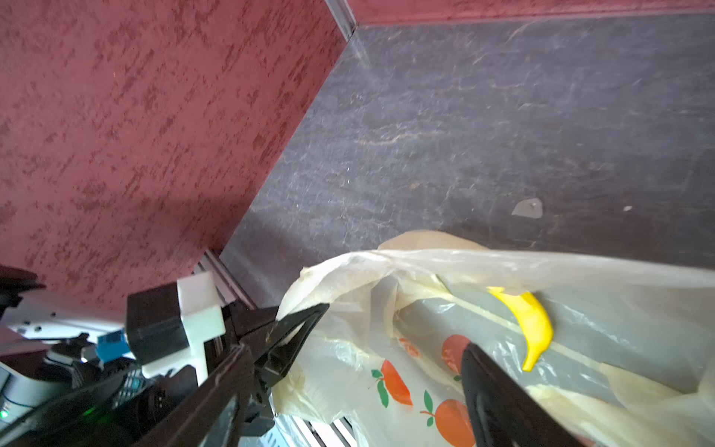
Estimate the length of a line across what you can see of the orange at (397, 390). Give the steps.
Physical size ≈ 5.0 cm
Edge pixels: (382, 365), (407, 405)
Apparent size = √((407 - 382)² + (405 - 365)²) = 47 px
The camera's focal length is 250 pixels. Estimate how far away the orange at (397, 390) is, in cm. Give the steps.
Depth = focal length × physical size / apparent size = 250 × 5.0 / 47 = 26.6 cm
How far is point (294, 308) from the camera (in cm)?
21.2
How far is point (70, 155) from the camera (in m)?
0.448
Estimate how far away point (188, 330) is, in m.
0.146
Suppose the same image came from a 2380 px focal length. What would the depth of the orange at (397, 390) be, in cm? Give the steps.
Depth = focal length × physical size / apparent size = 2380 × 5.0 / 47 = 253.2 cm
